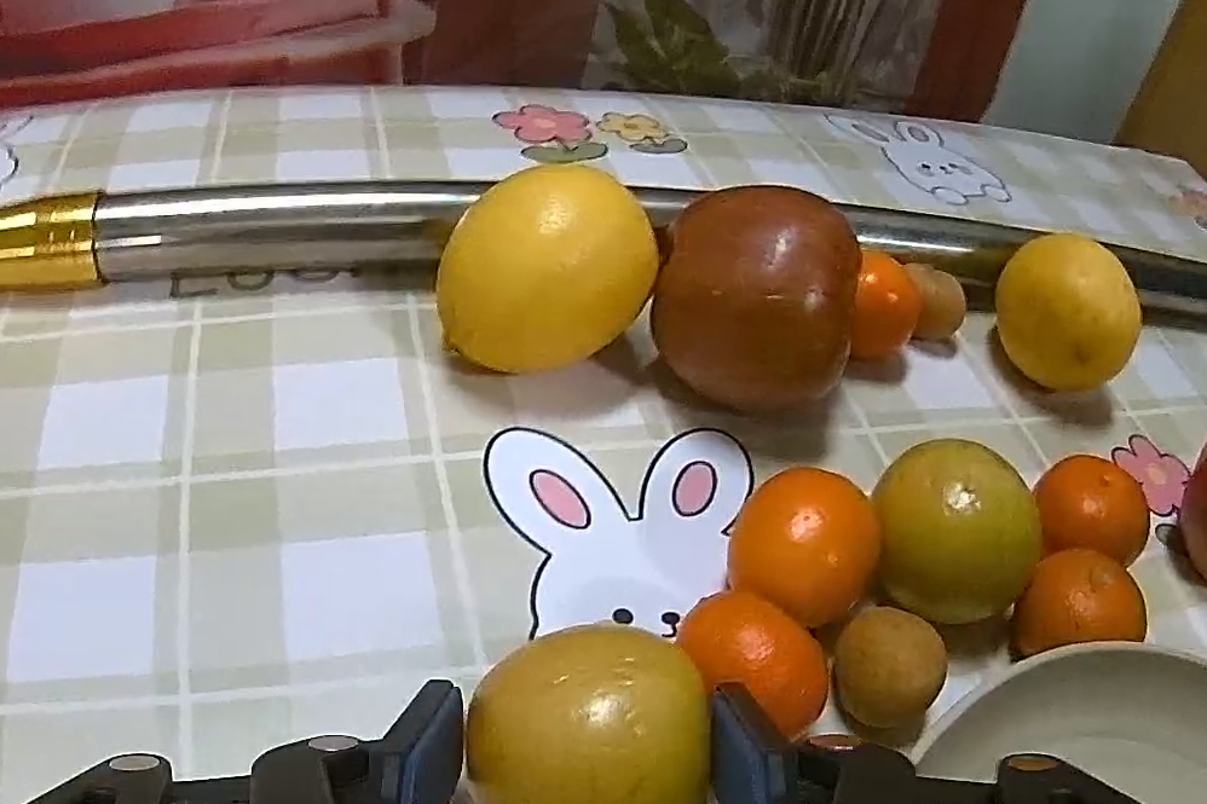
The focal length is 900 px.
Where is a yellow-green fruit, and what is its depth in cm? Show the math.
Pixel: (546, 273)
Opposite edges: (435, 289), (656, 245)
Size in the image = √((656 - 435)² + (289 - 245)²) = 225 px
Actual size ≈ 5.9 cm
Depth = focal length × actual size / size in the image = 900 × 5.9 / 225 = 23.6 cm
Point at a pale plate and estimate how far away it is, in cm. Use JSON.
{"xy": [1177, 732], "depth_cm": 19.0}
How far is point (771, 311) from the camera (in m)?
0.222
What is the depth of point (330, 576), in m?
0.198
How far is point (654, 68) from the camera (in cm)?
60.3
